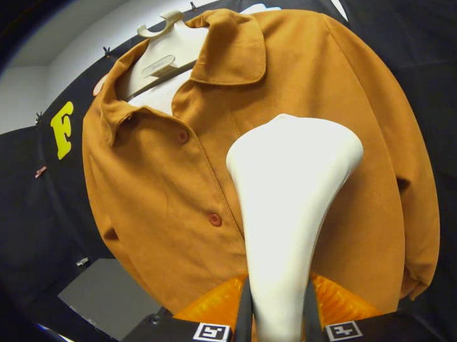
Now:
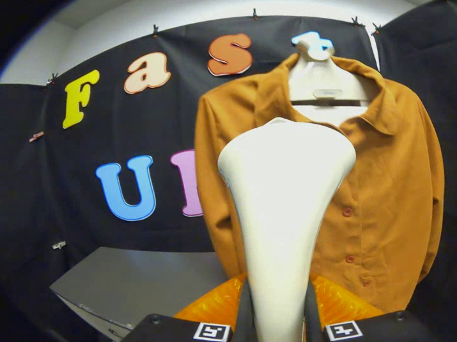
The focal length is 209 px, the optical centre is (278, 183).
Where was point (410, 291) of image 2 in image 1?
hidden
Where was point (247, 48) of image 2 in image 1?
hidden
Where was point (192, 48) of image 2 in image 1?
hidden
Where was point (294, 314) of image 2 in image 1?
moved
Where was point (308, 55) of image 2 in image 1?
[149, 35]
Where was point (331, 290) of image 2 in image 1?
on the gripper
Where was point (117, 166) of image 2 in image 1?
hidden
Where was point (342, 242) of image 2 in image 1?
[227, 261]
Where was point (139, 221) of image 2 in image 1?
hidden
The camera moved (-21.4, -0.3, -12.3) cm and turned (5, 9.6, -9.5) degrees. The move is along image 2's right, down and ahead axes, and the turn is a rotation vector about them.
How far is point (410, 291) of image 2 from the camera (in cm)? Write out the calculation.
Match in image 1: hidden, so can't triangulate
Estimated depth: about 32.9 cm
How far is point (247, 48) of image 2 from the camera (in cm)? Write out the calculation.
Match in image 1: hidden, so can't triangulate
Estimated depth: about 75.3 cm
